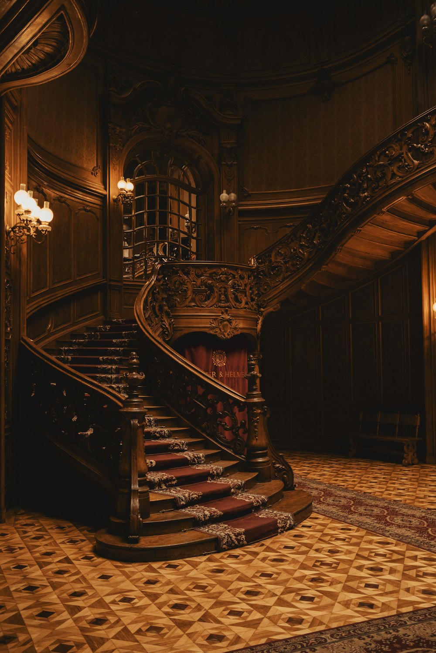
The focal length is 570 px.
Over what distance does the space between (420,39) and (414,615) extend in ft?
29.4

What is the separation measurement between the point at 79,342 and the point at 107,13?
6307 millimetres

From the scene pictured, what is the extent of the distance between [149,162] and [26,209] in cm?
604

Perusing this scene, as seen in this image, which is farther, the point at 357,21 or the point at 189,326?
the point at 357,21

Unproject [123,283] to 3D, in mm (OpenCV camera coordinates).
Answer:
(-1707, -784, 10250)

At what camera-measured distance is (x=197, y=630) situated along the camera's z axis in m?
2.97

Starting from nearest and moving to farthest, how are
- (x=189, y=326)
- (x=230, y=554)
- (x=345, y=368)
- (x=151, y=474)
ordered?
(x=230, y=554)
(x=151, y=474)
(x=189, y=326)
(x=345, y=368)

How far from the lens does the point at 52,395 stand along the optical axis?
5.68 meters

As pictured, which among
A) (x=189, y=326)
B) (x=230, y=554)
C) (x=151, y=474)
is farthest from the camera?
(x=189, y=326)

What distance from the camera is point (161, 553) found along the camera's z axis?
13.5 feet

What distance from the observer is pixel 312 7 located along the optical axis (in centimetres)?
1080

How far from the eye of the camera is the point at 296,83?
1102 cm

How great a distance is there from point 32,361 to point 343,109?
7.76m

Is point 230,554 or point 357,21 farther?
point 357,21

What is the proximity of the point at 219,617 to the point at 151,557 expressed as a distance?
1093mm

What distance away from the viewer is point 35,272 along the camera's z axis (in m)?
8.27

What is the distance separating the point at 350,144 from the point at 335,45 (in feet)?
6.51

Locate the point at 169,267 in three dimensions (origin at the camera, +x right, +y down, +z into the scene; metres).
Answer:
(-0.70, -0.86, 8.22)

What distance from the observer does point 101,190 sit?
9992mm

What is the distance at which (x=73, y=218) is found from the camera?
9398 millimetres

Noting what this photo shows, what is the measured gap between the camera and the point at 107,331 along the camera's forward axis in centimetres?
866

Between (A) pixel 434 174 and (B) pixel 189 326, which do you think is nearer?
(A) pixel 434 174

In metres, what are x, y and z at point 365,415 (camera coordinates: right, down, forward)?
(2.41, 1.45, 9.24)
